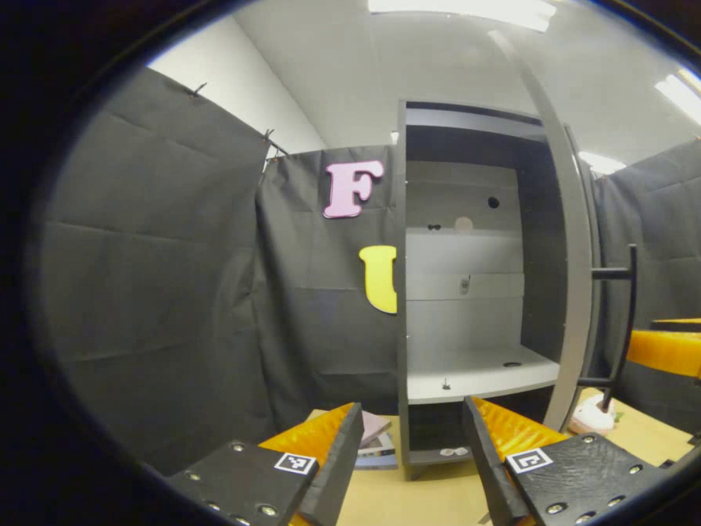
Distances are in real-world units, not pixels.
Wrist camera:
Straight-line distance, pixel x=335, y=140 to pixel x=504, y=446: 122 inches.
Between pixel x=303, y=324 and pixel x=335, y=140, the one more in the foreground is pixel x=303, y=324.
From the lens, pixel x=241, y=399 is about 33 inches away.
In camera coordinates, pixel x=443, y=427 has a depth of 20 inches.
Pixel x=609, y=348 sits 23 inches from the camera.
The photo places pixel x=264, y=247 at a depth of 42 inches.
